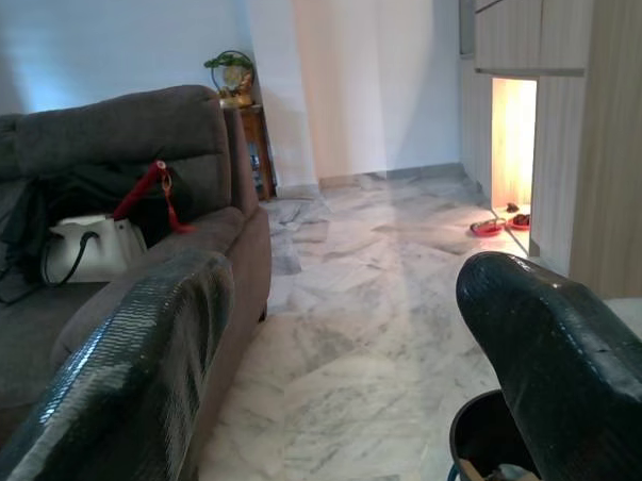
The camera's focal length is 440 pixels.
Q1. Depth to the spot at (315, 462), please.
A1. 40.8 in

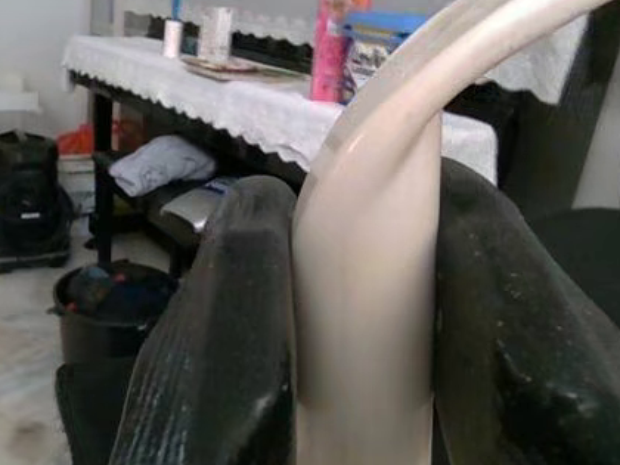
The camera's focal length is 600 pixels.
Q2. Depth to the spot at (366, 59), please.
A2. 39.0 in

